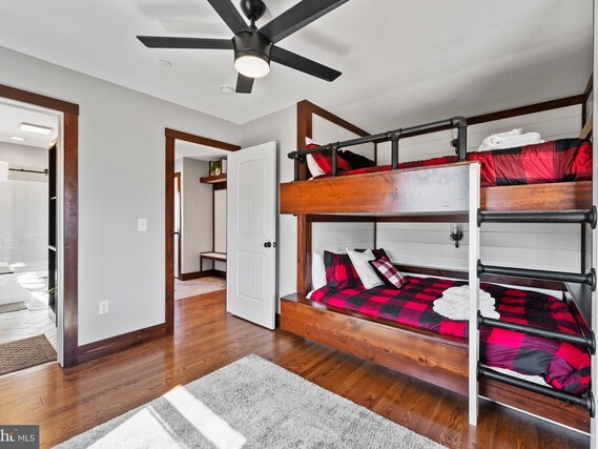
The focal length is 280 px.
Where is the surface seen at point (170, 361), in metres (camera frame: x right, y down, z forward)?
(-1.10, 1.17, 2.41)

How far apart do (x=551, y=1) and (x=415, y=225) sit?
7.94 ft

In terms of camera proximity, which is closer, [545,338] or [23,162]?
[545,338]

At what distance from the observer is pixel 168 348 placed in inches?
105

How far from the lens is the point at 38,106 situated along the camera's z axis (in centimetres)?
222

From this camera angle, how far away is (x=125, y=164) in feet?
8.76

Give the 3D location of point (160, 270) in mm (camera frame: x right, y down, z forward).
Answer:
(-1452, 485, 2953)

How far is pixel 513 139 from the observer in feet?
6.12

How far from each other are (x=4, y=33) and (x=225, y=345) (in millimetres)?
2871

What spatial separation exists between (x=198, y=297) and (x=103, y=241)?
205 centimetres

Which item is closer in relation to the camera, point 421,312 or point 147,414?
point 147,414

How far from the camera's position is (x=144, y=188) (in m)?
2.80

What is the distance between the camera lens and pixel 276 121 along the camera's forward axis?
3.24 meters

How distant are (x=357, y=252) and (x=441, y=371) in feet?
4.71

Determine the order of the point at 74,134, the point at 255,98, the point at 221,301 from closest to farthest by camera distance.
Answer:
1. the point at 74,134
2. the point at 255,98
3. the point at 221,301

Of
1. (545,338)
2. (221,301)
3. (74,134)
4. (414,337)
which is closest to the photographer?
(545,338)

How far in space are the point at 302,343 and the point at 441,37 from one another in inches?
109

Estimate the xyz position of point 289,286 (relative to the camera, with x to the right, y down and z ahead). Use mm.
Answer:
(-104, 691, 3119)

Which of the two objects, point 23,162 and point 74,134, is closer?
point 74,134

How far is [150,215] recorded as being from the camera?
9.38 feet

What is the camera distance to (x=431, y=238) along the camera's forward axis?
3499mm

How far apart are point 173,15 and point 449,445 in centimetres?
293

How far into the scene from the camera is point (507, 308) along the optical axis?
7.07ft
